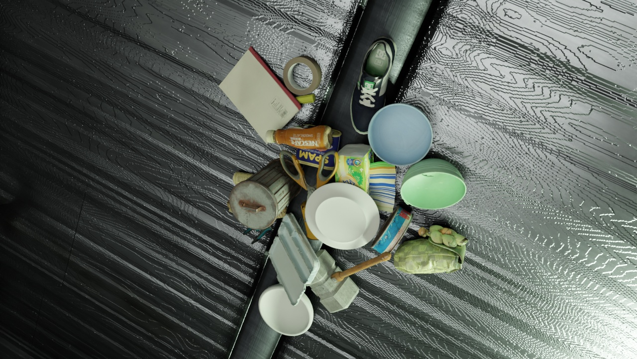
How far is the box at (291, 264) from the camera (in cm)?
128.8
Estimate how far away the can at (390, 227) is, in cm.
115.9
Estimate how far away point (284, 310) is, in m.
1.373
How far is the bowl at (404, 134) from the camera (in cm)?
108.6
